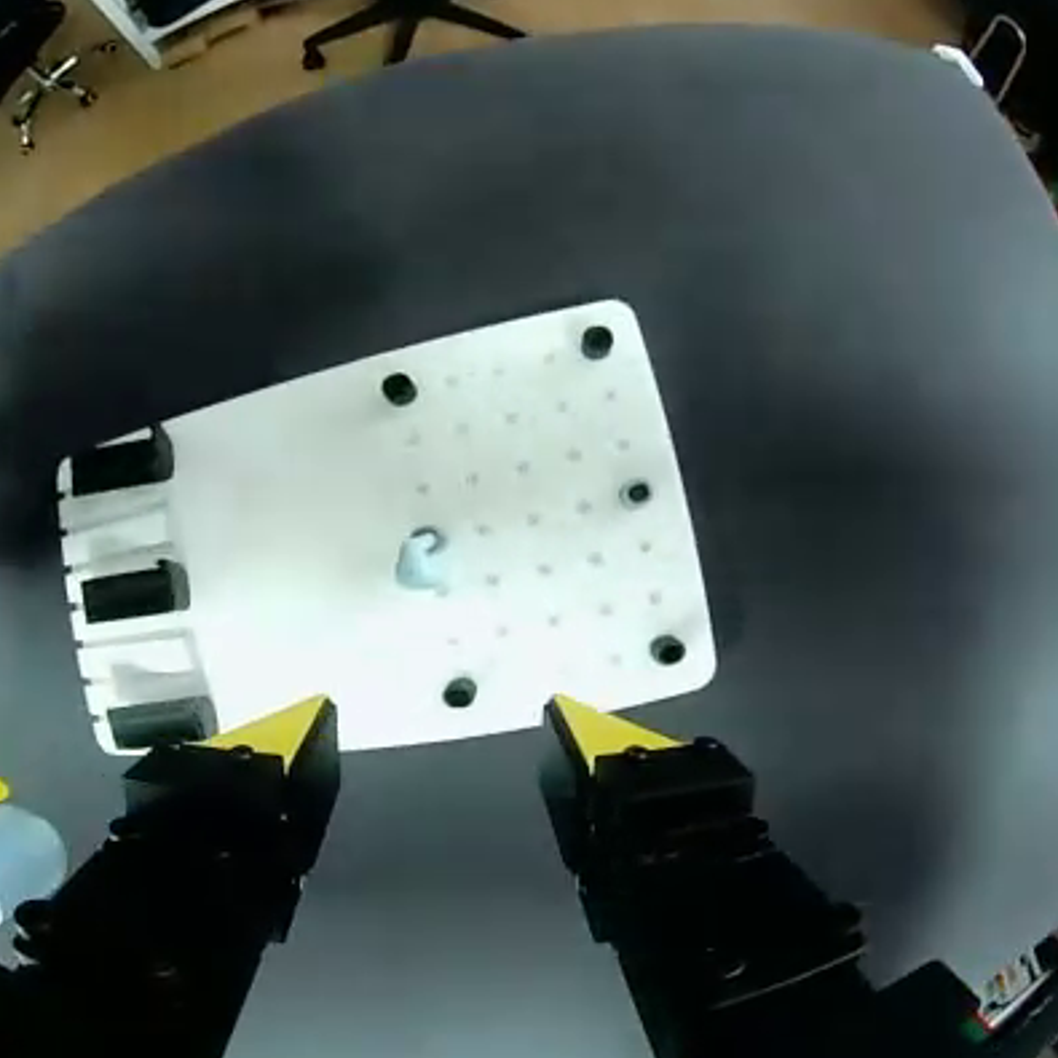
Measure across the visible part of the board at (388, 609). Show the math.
True size ≈ 16.0 cm
Edge pixels: (334, 367), (418, 744)
Size in the image = √((418 - 334)² + (744 - 367)²) = 386 px
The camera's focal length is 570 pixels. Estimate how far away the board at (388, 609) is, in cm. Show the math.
Depth = focal length · true size / size in the image = 570 · 16.0 / 386 = 23.6 cm
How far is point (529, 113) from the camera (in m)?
0.24
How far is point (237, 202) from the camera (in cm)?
26.1
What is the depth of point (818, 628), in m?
0.20
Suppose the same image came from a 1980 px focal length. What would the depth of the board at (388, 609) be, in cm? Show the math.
Depth = focal length · true size / size in the image = 1980 · 16.0 / 386 = 82.1 cm
